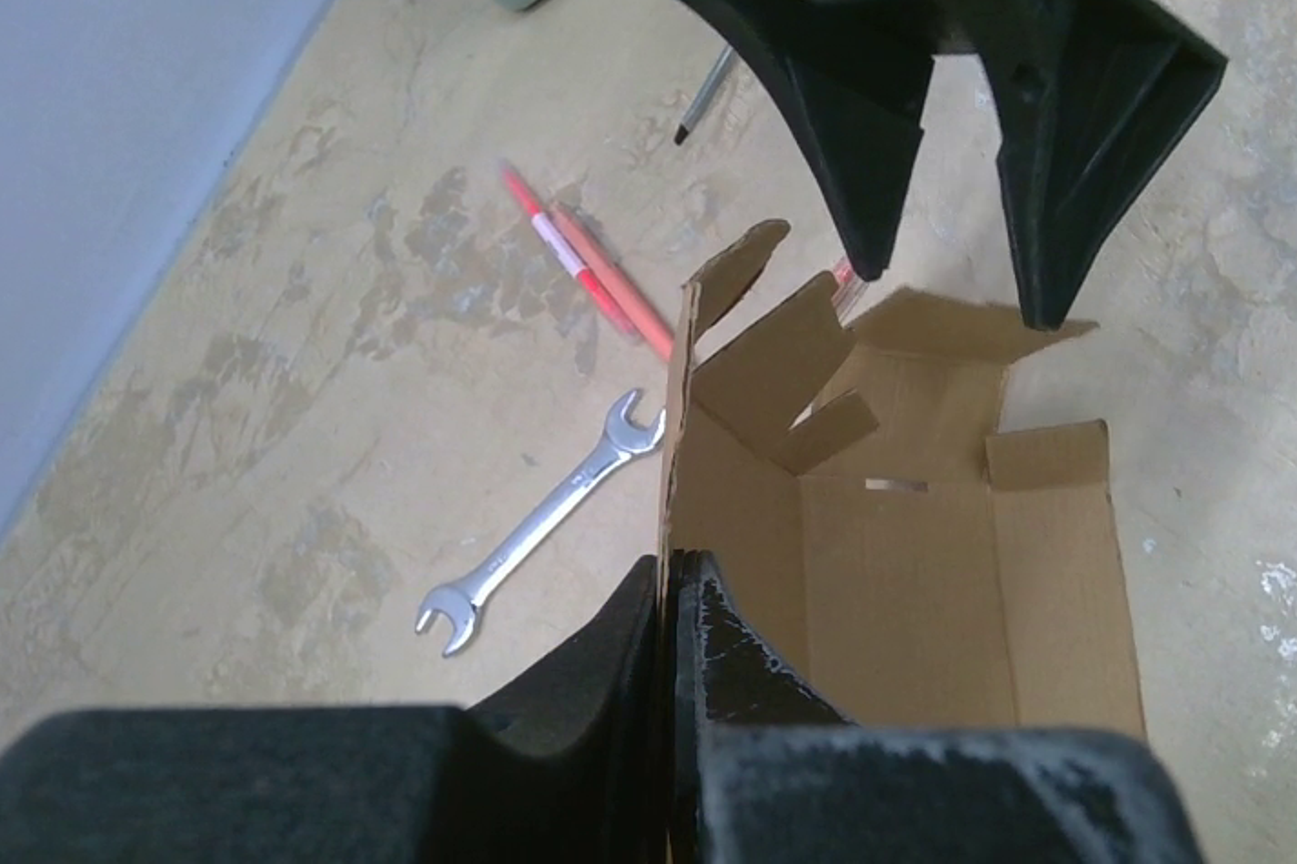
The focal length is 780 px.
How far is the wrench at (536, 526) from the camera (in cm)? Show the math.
True span ≈ 13.8 cm
Edges: (447, 618), (634, 426)
Span in pixels = √((634 - 447)² + (618 - 426)²) = 268 px
Depth = focal length · true span / span in pixels = 780 · 13.8 / 268 = 40.2 cm
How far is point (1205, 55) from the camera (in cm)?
19.6
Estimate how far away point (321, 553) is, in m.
0.438
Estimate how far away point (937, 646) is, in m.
0.320
